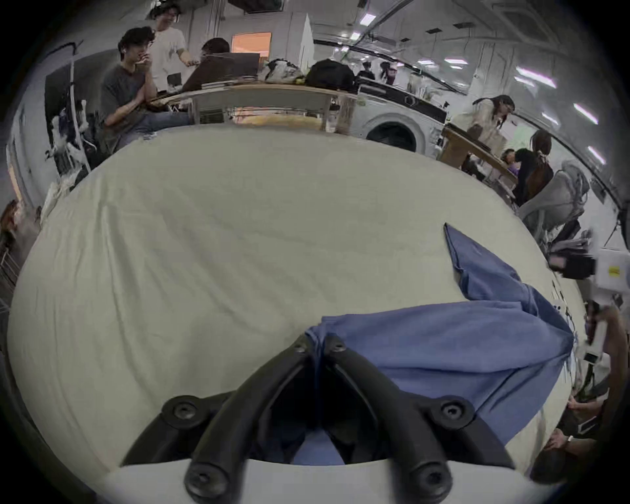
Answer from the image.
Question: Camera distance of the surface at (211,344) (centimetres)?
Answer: 13.6 cm

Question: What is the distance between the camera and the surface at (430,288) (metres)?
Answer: 0.212 m

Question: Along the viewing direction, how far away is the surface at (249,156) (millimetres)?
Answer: 374 mm

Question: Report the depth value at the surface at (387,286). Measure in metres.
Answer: 0.204 m

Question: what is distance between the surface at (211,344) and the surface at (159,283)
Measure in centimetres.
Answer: 9.3 cm

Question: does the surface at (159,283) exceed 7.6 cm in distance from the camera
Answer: yes

